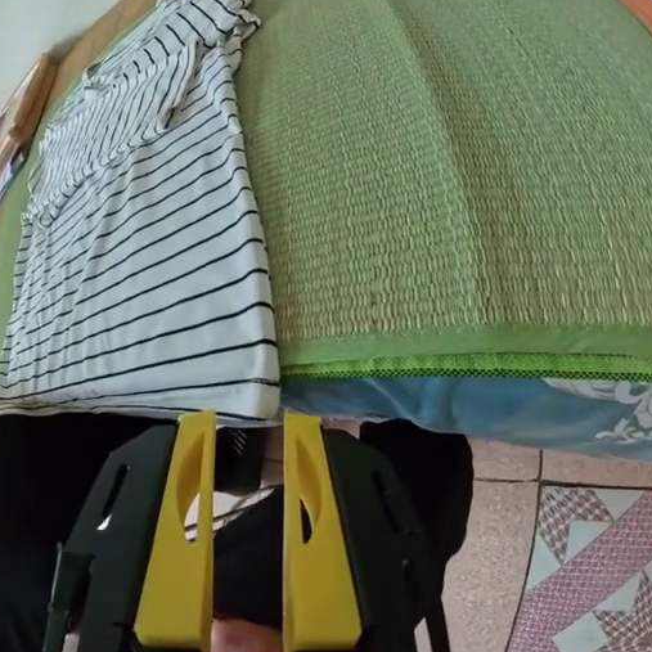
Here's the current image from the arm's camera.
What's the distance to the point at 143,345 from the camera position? 293 millimeters.
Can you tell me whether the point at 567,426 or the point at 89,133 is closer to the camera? The point at 567,426.
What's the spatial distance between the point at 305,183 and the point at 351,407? 164 millimeters.
